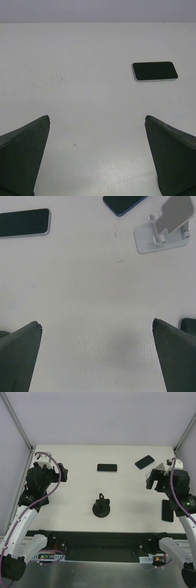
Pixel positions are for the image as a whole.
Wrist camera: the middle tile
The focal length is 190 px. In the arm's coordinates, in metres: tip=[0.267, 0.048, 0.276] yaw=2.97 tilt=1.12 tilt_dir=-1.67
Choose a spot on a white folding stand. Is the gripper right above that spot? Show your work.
White folding stand: pixel (164, 226)
Going straight down, the gripper lands at: (116, 337)
Offset right in the picture ≈ 0.100 m
Offset up in the picture ≈ 0.206 m
Picture right, in the arm's axes = (cos(yaw), sin(yaw)) = (cos(2.97), sin(2.97)) = (-0.985, 0.171)
Picture up, in the arm's axes = (-sin(yaw), cos(yaw)) = (-0.171, -0.985)
Move = offset right × picture right + offset up × picture up = 0.100 × (-0.985, 0.171) + 0.206 × (-0.171, -0.985) = (-0.134, -0.186) m
Goal = tip + move = (0.267, 0.048) + (-0.134, -0.186) = (0.133, -0.138) m
Length of the move = √((-0.134)² + (-0.186)²) = 0.229 m
Lined up (within 0.02 m)? 0.229 ≥ 0.02, so no
